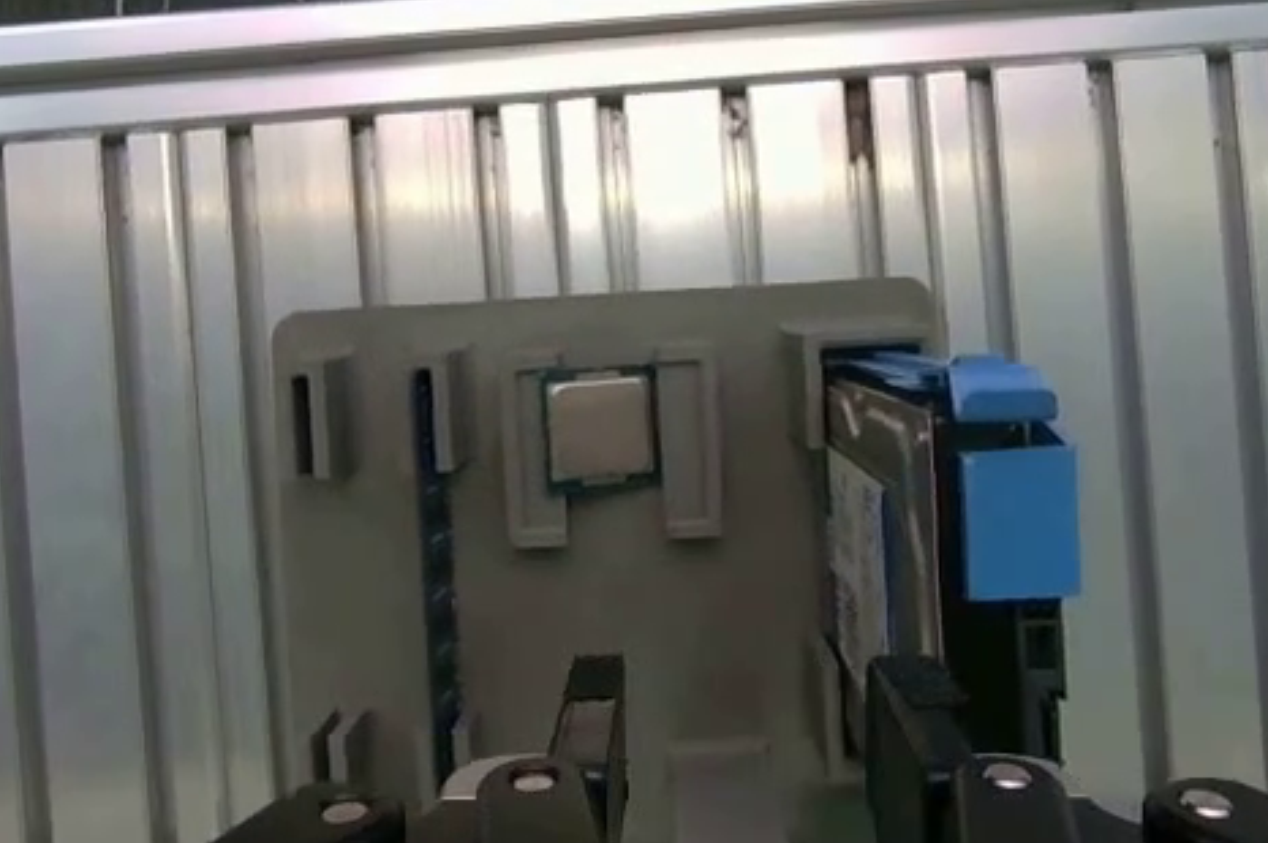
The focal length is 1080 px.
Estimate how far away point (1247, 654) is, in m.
0.35
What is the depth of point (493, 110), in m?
0.35
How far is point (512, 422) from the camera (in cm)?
32.8
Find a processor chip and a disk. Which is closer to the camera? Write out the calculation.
Processor chip: pixel (599, 428), depth ≈ 32.8 cm
Disk: pixel (891, 493), depth ≈ 22.3 cm
Depths: 22.3 < 32.8
Closer to the camera: disk
